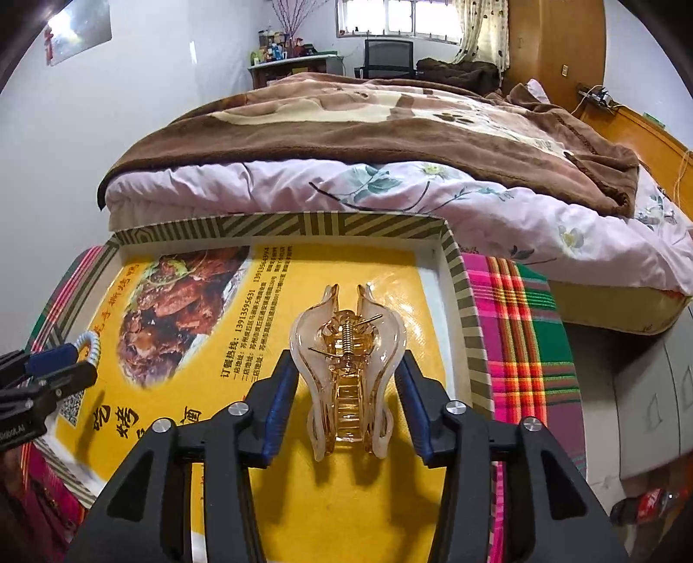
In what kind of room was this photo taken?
It was taken in a bedroom.

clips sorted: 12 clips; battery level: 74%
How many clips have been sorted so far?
So far, 12 clips have been sorted.

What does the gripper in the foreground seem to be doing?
It seems to be gripping or about to grip a translucent hair claw clip.

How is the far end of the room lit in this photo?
Bright daylight through a window

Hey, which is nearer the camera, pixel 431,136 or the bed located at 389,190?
The bed located at 389,190.

